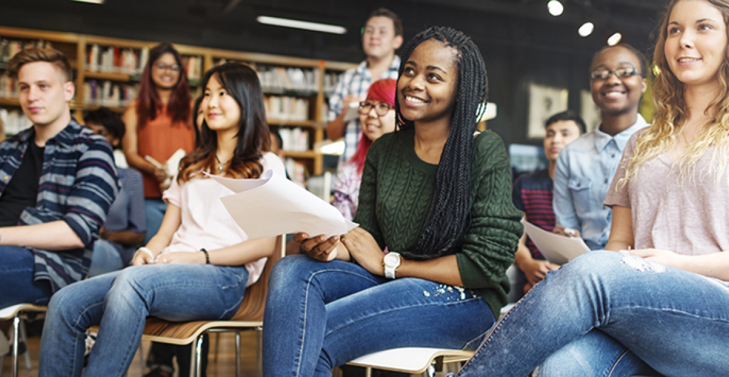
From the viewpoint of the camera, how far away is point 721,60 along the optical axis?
1.50 metres

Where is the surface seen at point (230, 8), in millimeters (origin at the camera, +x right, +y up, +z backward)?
(-1547, 2086, -7199)

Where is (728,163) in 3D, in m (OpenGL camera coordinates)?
(0.83, 0.06, -1.42)

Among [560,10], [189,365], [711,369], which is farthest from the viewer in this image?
[560,10]

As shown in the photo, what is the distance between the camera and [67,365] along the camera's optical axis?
1754 mm

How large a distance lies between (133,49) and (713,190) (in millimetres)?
6220

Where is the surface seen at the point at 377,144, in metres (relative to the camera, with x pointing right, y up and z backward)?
(0.04, 0.13, -1.87)

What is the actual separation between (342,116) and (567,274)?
224 cm

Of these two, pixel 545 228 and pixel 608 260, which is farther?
pixel 545 228

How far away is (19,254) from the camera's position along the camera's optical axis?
2.09 m

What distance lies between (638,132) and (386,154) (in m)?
0.70

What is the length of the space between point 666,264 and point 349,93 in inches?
101

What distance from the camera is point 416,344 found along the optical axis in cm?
151

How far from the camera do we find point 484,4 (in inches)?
262

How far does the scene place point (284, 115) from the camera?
6926mm

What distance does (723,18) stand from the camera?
1.50m

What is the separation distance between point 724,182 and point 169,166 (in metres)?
2.33

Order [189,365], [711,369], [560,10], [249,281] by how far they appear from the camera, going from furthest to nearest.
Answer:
[560,10] > [189,365] > [249,281] > [711,369]

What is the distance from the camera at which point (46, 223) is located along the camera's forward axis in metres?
2.19

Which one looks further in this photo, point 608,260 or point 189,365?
point 189,365

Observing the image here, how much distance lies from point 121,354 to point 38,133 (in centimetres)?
119

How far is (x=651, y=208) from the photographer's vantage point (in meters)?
1.54
